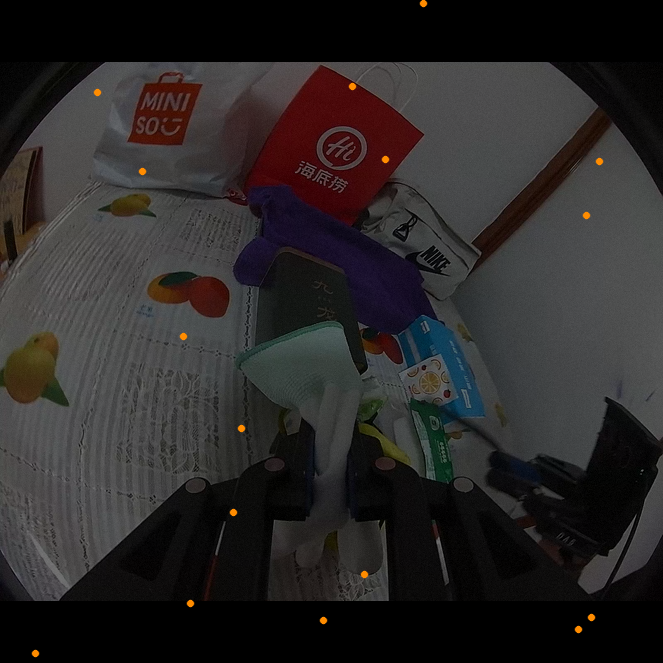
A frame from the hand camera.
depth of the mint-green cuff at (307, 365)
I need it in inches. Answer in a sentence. The camera sees the mint-green cuff at (307, 365) at a depth of 4.7 inches.
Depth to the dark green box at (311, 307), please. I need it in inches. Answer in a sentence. The range from the camera to the dark green box at (311, 307) is 7.8 inches.
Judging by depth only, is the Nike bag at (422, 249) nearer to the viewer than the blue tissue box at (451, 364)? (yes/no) no
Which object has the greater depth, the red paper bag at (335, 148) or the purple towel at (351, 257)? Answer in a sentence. Comparing the red paper bag at (335, 148) with the purple towel at (351, 257), the object at greater depth is the purple towel.
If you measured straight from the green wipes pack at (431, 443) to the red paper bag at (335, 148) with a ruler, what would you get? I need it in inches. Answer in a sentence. The actual distance between the green wipes pack at (431, 443) and the red paper bag at (335, 148) is close to 17.4 inches.
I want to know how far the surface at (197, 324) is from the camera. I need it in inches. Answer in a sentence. Looking through the camera, the surface at (197, 324) is about 8.0 inches away.
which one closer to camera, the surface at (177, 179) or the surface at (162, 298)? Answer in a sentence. Of the two, the surface at (177, 179) and the surface at (162, 298), the one nearest the camera is the surface at (162, 298).
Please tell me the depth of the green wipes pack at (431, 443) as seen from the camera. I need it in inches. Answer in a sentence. Measured from the camera, the green wipes pack at (431, 443) is 8.6 inches away.
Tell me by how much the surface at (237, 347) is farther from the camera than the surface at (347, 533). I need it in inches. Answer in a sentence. Taking the surface at (347, 533) as the reference, the surface at (237, 347) is farther away by 5.2 inches.
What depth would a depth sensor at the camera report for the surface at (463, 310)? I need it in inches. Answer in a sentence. The distance from the camera to the surface at (463, 310) is 31.1 inches.
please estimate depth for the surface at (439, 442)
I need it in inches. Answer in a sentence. The surface at (439, 442) has a depth from the camera of 9.0 inches.
